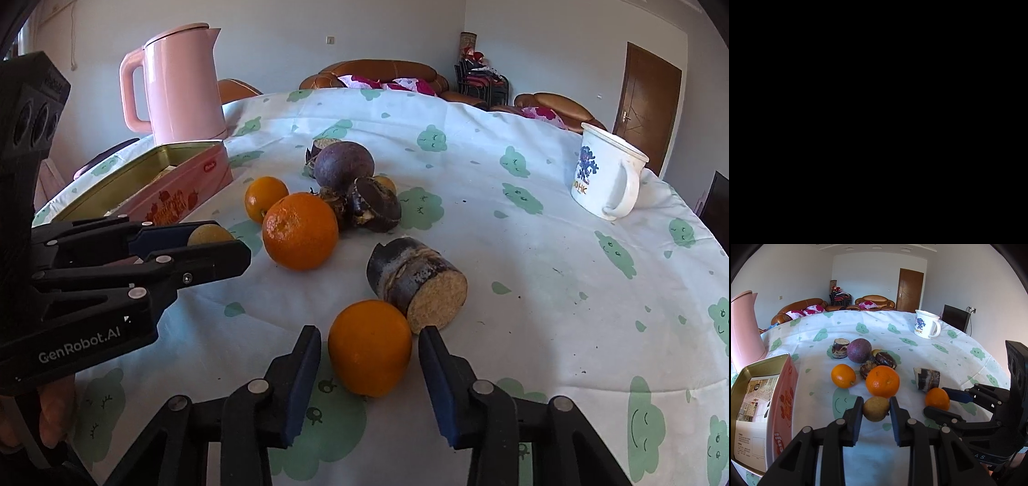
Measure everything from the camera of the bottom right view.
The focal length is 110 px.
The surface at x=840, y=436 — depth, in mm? Its depth is about 65 millimeters.
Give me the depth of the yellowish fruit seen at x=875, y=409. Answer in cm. 10.0 centimeters, roughly.
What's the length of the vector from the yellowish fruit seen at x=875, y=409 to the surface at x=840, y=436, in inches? roughly 1.7 inches
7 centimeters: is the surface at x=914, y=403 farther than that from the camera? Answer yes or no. Yes.
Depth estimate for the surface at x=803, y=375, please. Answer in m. It's 0.184 meters away.
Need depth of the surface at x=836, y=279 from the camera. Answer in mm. 3126 millimeters from the camera.
